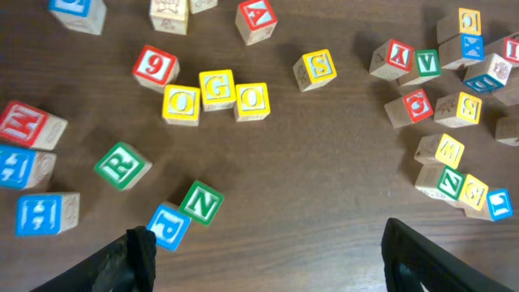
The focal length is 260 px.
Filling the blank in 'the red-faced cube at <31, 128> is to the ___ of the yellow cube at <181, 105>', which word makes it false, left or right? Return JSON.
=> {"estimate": "right"}
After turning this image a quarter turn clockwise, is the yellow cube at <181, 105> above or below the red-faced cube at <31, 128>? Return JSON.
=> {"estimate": "below"}
